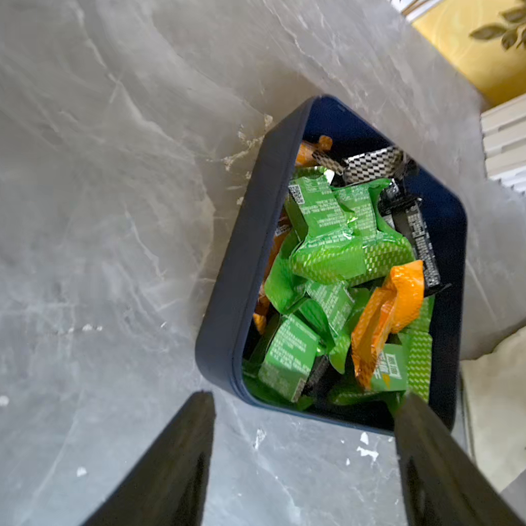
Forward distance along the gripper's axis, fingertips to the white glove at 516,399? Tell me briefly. Around 198 mm to go.
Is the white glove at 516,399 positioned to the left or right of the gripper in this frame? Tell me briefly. Right, I think.
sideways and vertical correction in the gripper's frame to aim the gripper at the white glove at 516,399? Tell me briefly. You'd move 250 mm to the right and 260 mm down.
